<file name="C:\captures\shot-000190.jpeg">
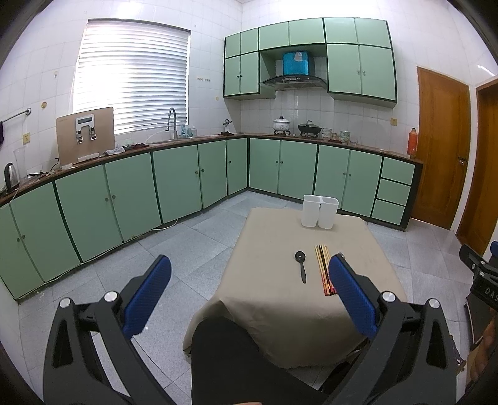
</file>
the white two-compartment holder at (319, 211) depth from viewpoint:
0.78m
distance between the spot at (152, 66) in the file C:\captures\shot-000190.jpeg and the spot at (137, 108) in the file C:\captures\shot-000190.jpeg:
0.56m
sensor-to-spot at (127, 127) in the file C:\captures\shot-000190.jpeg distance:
1.62m
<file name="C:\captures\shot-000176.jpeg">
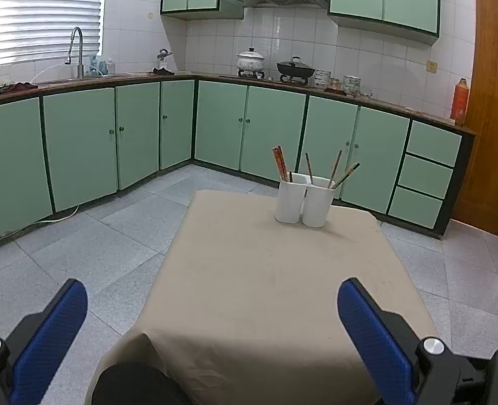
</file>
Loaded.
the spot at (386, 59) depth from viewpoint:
2.15m
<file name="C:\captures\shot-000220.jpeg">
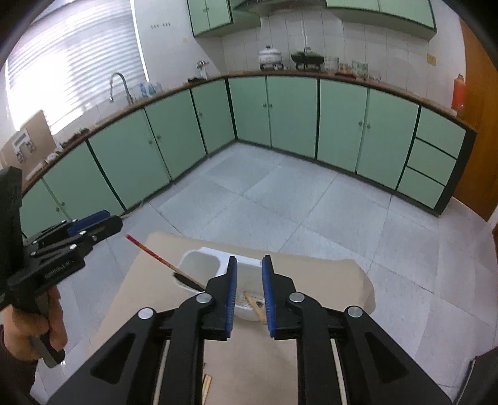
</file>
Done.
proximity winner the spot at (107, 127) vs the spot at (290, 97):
The spot at (107, 127)
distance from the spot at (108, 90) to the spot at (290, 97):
1.68m
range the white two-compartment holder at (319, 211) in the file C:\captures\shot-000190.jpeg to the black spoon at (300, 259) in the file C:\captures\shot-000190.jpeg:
0.27m
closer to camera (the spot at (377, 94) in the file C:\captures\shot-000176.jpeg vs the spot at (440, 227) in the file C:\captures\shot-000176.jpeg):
The spot at (440, 227) in the file C:\captures\shot-000176.jpeg
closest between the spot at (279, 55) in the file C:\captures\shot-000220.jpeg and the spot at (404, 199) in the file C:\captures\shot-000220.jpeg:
The spot at (404, 199) in the file C:\captures\shot-000220.jpeg
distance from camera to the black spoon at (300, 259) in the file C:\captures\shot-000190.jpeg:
0.60m
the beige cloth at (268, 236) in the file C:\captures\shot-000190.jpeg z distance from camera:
0.74m
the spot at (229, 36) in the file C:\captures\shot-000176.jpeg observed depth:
2.67m
